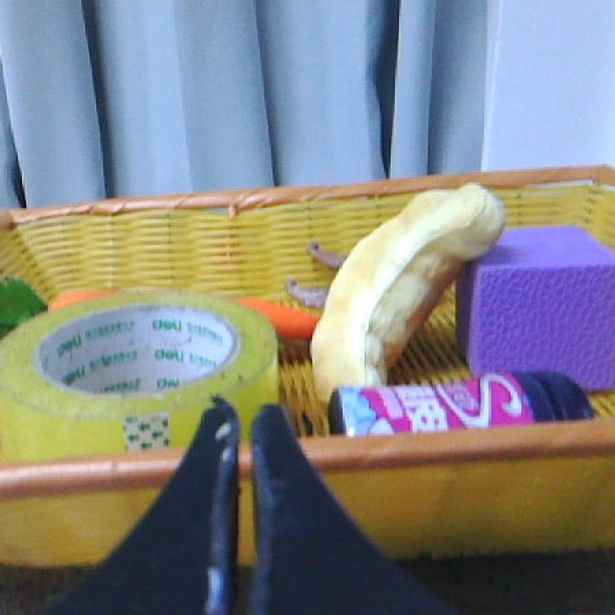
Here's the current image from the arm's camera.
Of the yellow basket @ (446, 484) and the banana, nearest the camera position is the yellow basket.
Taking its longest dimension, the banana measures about 0.11 m.
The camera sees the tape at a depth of 0.31 m.
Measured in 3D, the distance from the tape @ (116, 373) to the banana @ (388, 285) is 0.13 m.
